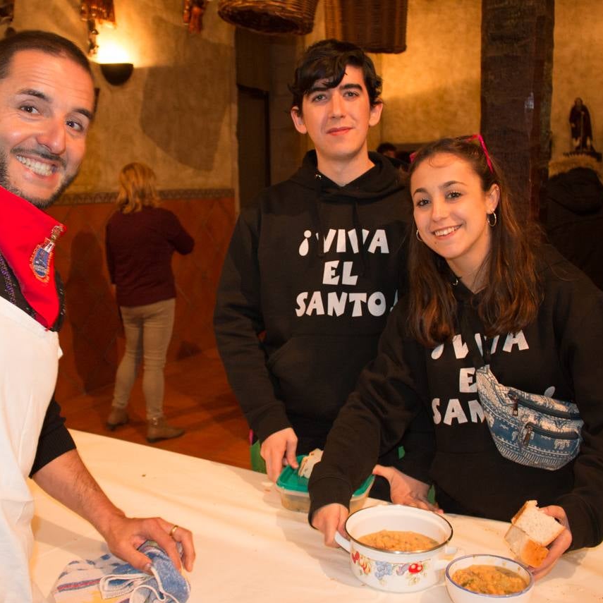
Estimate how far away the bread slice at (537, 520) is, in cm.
112.3
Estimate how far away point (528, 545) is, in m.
1.115
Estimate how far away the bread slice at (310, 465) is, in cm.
151.1
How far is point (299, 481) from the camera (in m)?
1.472
